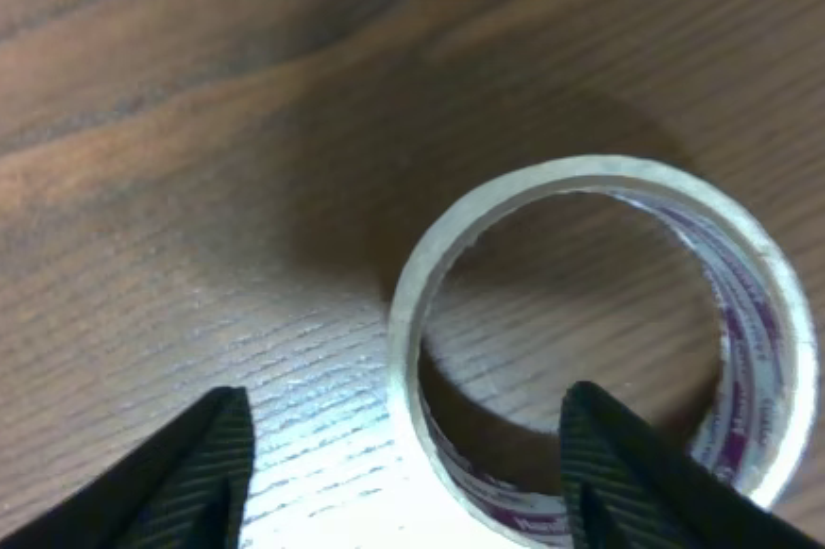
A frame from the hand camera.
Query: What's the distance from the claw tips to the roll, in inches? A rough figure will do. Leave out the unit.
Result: 3
